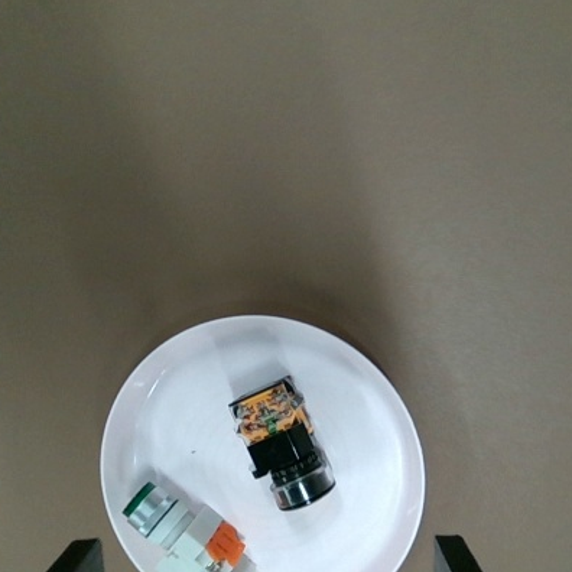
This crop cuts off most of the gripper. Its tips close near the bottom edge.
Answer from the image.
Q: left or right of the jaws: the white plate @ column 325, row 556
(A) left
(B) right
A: (B)
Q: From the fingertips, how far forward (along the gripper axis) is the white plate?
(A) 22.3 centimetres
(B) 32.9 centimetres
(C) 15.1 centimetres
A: (C)
